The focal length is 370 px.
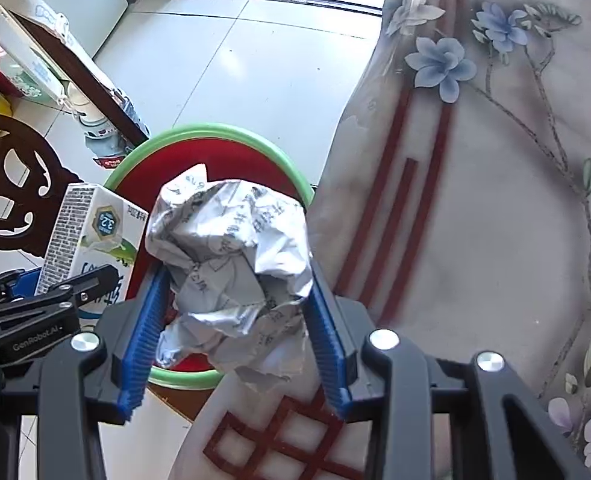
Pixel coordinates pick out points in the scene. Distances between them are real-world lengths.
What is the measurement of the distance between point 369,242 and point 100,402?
188 millimetres

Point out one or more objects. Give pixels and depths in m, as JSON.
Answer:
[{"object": "bench", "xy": [508, 190], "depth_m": 0.225}]

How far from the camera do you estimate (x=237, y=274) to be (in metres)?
0.10

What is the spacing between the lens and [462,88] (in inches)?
9.72

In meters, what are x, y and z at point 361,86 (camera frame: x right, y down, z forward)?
(0.057, -0.122, 0.281)

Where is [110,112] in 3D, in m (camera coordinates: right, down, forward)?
(-0.254, -0.172, 0.444)

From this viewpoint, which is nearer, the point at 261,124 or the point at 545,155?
the point at 545,155

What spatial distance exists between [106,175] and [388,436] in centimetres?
128.0

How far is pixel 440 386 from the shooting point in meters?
0.07

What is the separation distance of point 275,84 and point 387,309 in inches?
42.76

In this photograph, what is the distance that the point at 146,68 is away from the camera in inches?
48.75

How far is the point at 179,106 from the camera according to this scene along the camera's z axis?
1167 millimetres

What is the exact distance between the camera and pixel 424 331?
210 mm

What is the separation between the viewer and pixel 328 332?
0.09 m

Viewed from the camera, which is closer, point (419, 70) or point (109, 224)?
point (109, 224)

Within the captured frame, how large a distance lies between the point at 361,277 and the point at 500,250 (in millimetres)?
94

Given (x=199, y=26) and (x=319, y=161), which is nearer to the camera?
(x=319, y=161)

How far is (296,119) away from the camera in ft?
3.61
